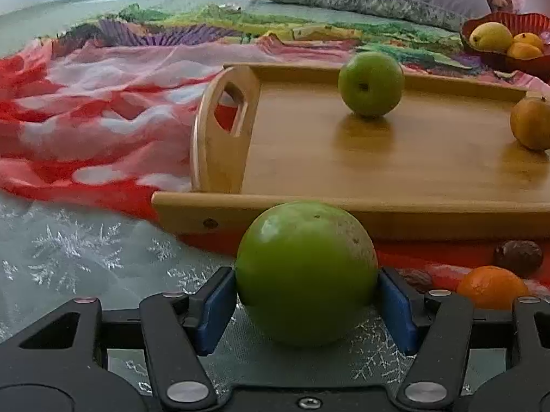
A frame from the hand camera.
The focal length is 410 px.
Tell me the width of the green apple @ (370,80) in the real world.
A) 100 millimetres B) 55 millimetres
B) 55 millimetres

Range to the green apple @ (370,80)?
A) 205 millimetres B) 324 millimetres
B) 324 millimetres

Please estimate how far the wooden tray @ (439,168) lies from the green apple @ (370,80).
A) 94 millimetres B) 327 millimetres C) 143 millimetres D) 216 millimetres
A) 94 millimetres

